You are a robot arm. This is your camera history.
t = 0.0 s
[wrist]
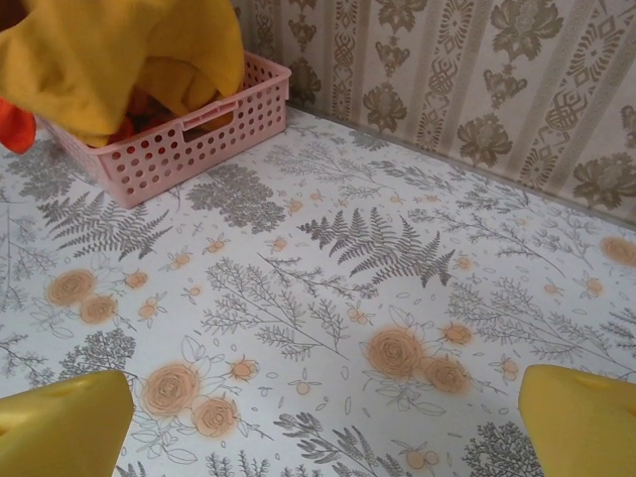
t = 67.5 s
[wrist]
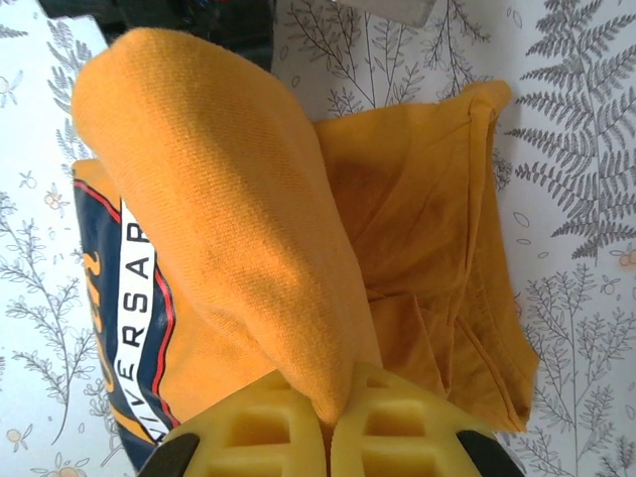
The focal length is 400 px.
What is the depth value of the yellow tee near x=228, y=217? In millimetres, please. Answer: 63 mm.
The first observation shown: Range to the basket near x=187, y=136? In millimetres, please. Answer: 430 mm.
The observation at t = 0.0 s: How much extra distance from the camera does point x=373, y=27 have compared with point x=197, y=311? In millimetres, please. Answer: 150 mm.
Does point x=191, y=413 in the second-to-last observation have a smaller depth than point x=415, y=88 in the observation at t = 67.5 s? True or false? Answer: False.
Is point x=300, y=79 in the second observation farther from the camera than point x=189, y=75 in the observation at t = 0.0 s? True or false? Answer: False.
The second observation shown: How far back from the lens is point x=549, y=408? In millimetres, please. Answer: 252 mm.
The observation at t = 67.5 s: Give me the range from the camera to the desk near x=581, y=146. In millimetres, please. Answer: 222 mm.
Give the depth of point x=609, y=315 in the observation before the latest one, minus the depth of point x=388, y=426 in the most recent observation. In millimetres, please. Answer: 264 mm.
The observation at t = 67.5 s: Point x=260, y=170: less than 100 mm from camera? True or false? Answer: True.
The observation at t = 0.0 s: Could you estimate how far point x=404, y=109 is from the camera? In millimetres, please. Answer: 528 mm.
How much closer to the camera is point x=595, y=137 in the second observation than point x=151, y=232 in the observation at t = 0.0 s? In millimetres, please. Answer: 182 mm.
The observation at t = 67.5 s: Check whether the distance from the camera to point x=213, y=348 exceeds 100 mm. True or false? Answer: True.
